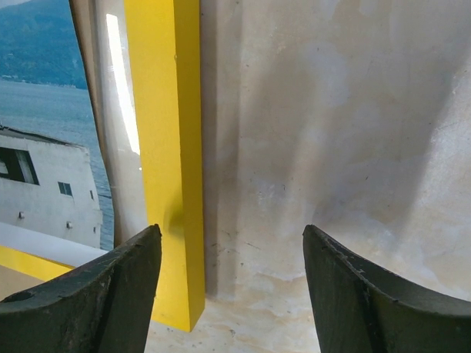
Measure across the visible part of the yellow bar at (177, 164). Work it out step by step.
Physical span ≈ 2.6 cm
Edges: (142, 166), (201, 164)
Span in the image = √((201 − 142)² + (166 − 164)²) = 59 px
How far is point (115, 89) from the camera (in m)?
0.159
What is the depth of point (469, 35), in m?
0.105
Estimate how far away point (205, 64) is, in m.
0.139
